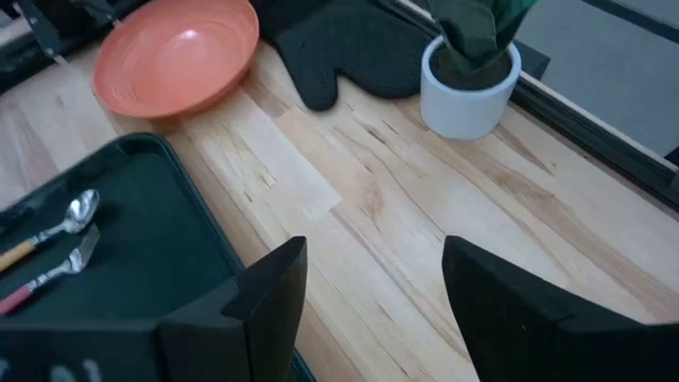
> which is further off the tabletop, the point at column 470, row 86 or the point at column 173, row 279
the point at column 470, row 86
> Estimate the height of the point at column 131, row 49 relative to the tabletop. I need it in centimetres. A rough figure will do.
2 cm
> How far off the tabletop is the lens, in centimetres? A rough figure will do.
35 cm
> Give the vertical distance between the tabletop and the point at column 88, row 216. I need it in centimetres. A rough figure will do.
2 cm
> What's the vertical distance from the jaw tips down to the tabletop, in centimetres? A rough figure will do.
24 cm
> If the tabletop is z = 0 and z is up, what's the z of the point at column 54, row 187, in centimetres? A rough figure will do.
2 cm
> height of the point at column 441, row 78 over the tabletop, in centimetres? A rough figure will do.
7 cm
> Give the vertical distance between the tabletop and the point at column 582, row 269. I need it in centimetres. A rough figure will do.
0 cm
